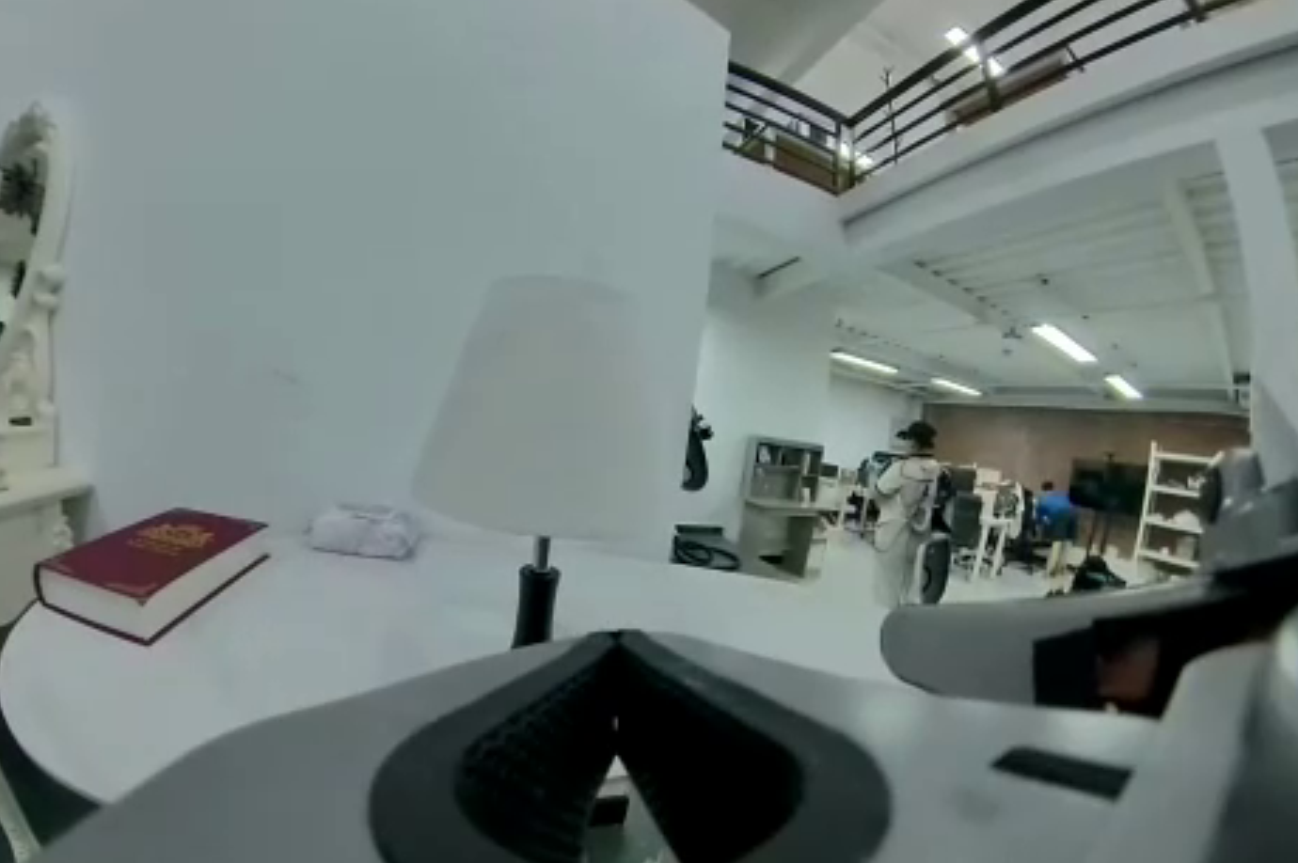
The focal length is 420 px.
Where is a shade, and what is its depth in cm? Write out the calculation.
Location: (554, 410)
Endpoints: (529, 531), (557, 279)
Size in pixels = √((557 - 529)² + (531 - 279)²) = 254 px
Physical size ≈ 17.0 cm
Depth = focal length · physical size / size in pixels = 420 · 17.0 / 254 = 28.1 cm
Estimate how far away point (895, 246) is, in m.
2.30
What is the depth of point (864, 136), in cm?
266.4
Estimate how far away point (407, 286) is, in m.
0.70
